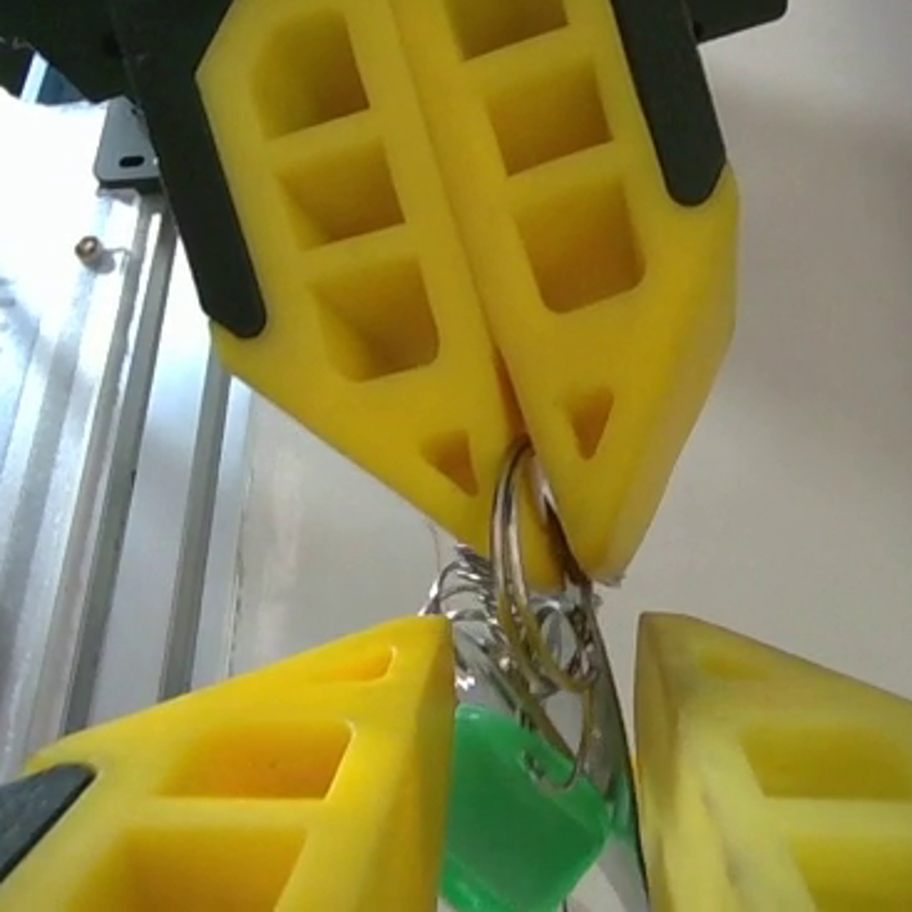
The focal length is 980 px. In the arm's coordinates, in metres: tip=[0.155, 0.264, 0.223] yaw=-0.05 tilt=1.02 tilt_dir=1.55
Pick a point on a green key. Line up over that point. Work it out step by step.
Green key: at (518, 826)
Going straight down, the gripper lands at: (546, 664)
Error right in the picture ≈ -0.003 m
Error up in the picture ≈ -0.012 m
Picture right, in the arm's axes = (cos(yaw), sin(yaw)) = (cos(-0.05), sin(-0.05)) = (0.999, -0.050)
Picture up, in the arm's axes = (-sin(yaw), cos(yaw)) = (0.050, 0.999)
Move = error right * picture right + error up * picture up = -0.003 * (0.999, -0.050) + (-0.012) * (0.050, 0.999) = (-0.004, -0.012) m
Goal = tip + move = (0.155, 0.264) + (-0.004, -0.012) = (0.151, 0.252) m
Length of the move = sqrt((-0.004)^2 + (-0.012)^2) = 0.013 m
Lined up to begin with (within 0.02 m)? 0.013 < 0.02, so yes
